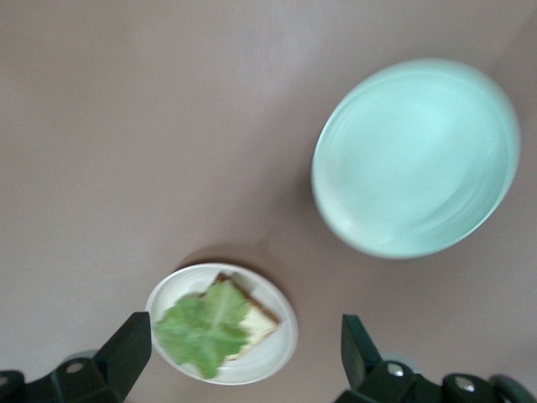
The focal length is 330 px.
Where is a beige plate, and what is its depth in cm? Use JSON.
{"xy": [271, 366], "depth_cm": 44.4}
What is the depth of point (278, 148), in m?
0.358
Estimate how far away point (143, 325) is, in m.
0.141
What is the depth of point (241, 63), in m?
0.331
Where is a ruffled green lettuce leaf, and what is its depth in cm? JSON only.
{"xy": [201, 328], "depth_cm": 42.8}
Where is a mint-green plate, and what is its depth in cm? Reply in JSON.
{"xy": [415, 159], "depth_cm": 34.4}
